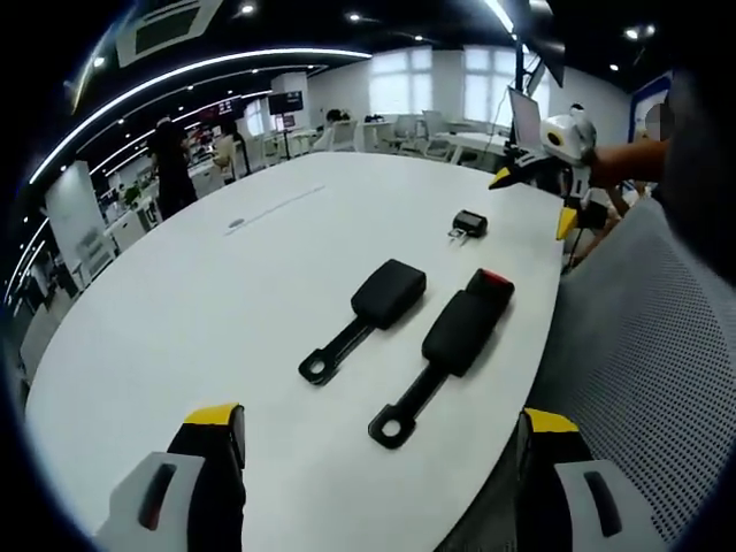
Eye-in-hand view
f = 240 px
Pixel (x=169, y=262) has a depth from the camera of 364 millimetres.
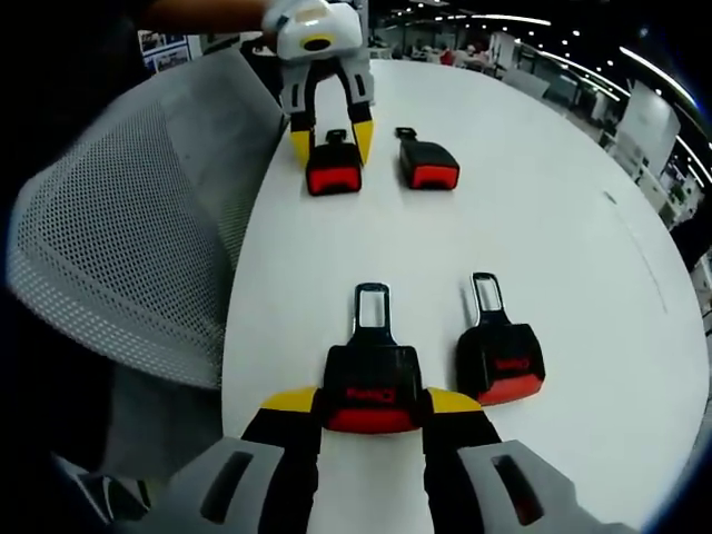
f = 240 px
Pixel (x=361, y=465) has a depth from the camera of 102 millimetres.
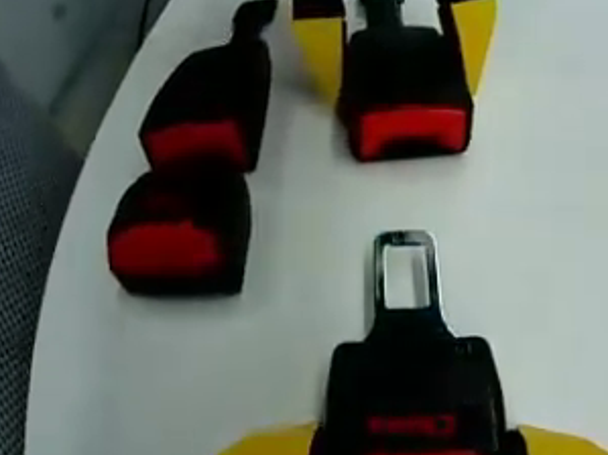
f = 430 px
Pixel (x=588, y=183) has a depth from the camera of 158 millimetres.
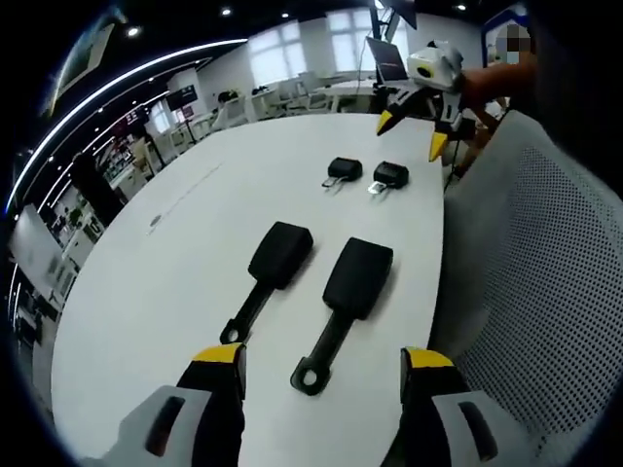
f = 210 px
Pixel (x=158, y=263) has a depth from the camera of 293 millimetres.
